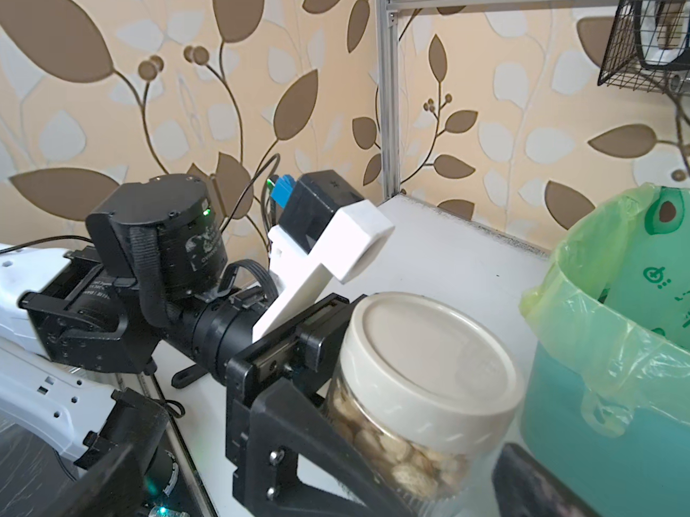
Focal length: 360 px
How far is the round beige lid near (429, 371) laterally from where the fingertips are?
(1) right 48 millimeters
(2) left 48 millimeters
1

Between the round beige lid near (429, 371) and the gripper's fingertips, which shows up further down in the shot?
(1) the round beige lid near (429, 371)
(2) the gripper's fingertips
2

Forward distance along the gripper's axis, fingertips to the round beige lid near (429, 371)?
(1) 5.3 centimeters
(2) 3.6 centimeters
1

